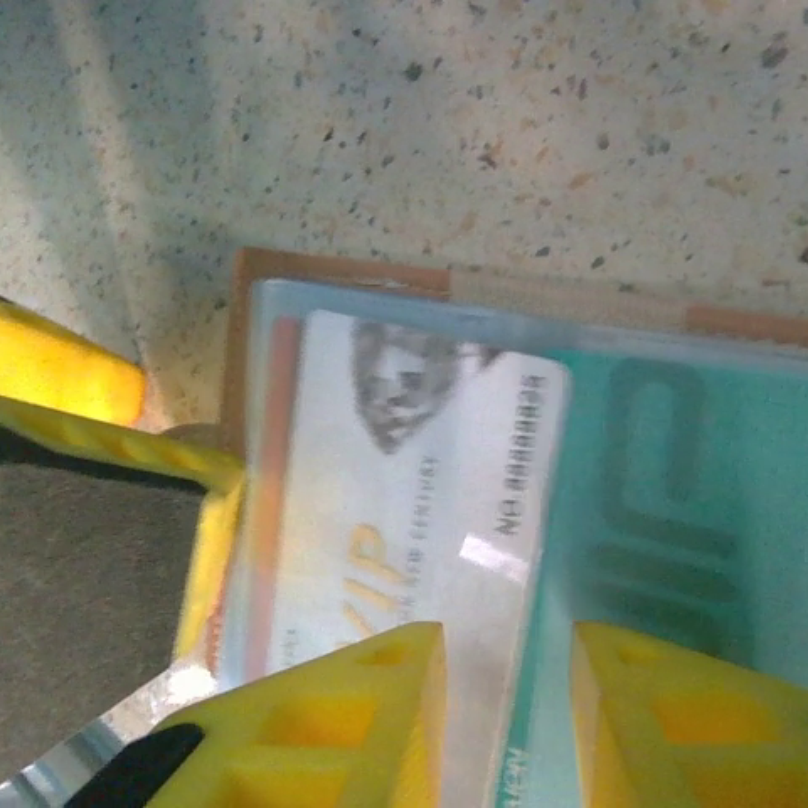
1. A mislabeled point sits on the teal-green card at 765,505 although it was supposed to mark the white card at 411,487. Is the mistake an offset to the left or right?
right
2. To widen the gap between the white card at 411,487 and the teal-green card at 765,505 by nudging only the teal-green card at 765,505, which side of the teal-green card at 765,505 do you touch, right or left, in the camera's view?
left
